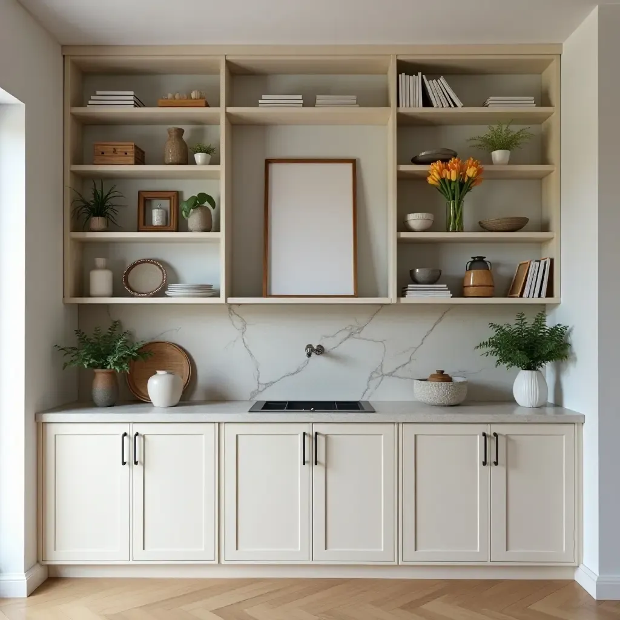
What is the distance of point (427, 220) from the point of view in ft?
10.9

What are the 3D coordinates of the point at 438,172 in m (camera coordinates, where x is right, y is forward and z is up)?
(0.66, 3.20, 0.71)

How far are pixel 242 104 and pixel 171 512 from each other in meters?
2.22

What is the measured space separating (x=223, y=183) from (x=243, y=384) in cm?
112

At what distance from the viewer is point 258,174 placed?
354cm

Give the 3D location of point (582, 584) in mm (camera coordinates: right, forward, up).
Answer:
(1310, 3006, -1321)

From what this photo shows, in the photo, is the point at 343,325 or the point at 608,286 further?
the point at 343,325

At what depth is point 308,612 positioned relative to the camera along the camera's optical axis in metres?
2.74

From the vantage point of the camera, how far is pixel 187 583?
305cm

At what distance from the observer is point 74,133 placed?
342 centimetres

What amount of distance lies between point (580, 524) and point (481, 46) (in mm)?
2455

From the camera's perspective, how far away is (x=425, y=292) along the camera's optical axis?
329 cm

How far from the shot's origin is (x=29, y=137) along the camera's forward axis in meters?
2.95

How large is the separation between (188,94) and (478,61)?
1.60 m

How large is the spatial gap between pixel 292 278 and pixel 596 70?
180cm

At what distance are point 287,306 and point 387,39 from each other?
151cm

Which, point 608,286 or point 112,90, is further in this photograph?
point 112,90

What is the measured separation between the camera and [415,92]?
10.9ft

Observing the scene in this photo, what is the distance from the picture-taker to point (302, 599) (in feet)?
9.41

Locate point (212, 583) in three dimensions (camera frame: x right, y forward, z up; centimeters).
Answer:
(-47, 304, -133)

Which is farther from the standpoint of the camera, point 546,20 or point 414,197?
point 414,197
